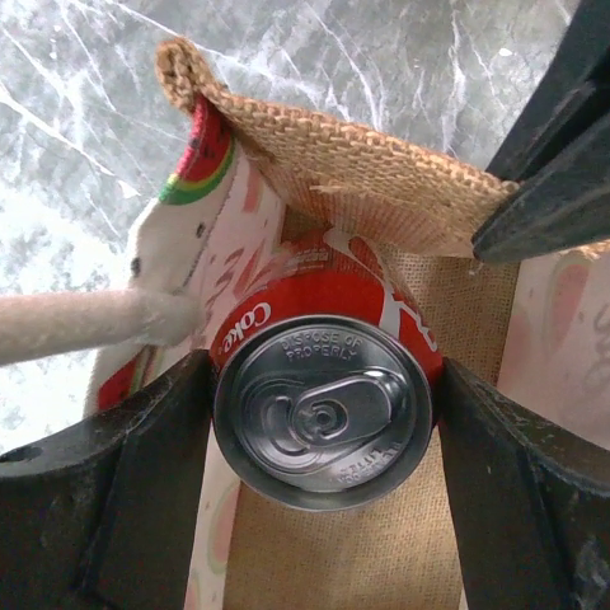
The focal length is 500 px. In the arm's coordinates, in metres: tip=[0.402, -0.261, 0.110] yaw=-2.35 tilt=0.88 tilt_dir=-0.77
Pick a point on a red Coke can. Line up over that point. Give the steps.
Red Coke can: at (324, 400)
Where the gripper would land: (339, 371)
Offset right in the image ~ -0.003 m
Offset up in the image ~ -0.004 m
Image right, in the arm's axes = (cos(yaw), sin(yaw)) = (cos(-2.35), sin(-2.35)) = (-0.703, -0.711)
Image up, in the arm's axes = (-sin(yaw), cos(yaw)) = (0.711, -0.703)
Move = offset right * image right + offset up * image up = -0.003 * (-0.703, -0.711) + (-0.004) * (0.711, -0.703) = (-0.001, 0.005) m
Target = tip + move = (0.402, -0.261) + (-0.001, 0.005) = (0.401, -0.256) m
Distance to move = sqrt((-0.001)**2 + 0.005**2) = 0.005 m
Lined up already (within 0.02 m)? 0.005 < 0.02, so yes
